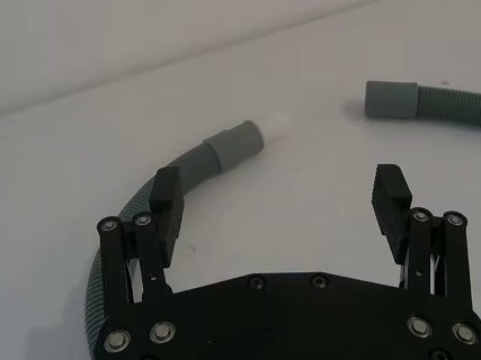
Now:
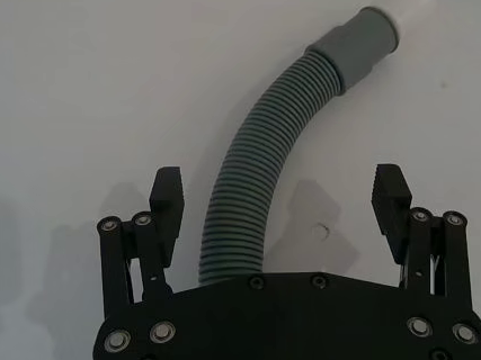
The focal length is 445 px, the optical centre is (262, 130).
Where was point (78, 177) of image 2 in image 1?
[45, 211]
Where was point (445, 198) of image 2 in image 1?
[265, 232]
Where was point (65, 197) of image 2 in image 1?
[34, 221]
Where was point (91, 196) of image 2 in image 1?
[49, 221]
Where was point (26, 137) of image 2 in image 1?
[23, 190]
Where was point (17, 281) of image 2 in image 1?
out of view
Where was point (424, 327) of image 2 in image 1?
on the gripper
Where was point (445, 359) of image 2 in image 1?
on the gripper
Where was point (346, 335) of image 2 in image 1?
on the gripper
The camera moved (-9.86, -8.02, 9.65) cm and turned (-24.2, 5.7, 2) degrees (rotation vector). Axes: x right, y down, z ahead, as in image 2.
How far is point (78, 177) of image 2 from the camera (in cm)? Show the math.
In image 1: (45, 211)
Lens distortion: small
Without the rotation = (45, 211) rotated by (24.2, -5.7, -2) degrees = (-16, 28)
Disparity in y = 28 - 177 = -149 px
Pixels from centre = 28 - 130 = -102 px
Depth = (focal length * move down - pixels from centre * move ahead) / disparity = (445 * (-8.02) - (-102) * 9.65) / (-149) = (-3568.9 - (-984.3)) / (-149) = -2584.6 / (-149) = 17.3 cm
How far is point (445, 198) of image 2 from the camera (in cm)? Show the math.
In image 1: (265, 232)
Lens distortion: small
Without the rotation = (265, 232) rotated by (24.2, -5.7, -2) degrees = (220, 42)
Disparity in x = 220 - 445 = -225 px
Pixels from centre = 220 - 262 = -42 px
Depth = (focal length * move right - pixels from centre * move ahead) / disparity = (445 * (-9.86) - (-42) * 9.65) / (-225) = (-4387.7 - (-405.3)) / (-225) = -3982.4 / (-225) = 17.7 cm
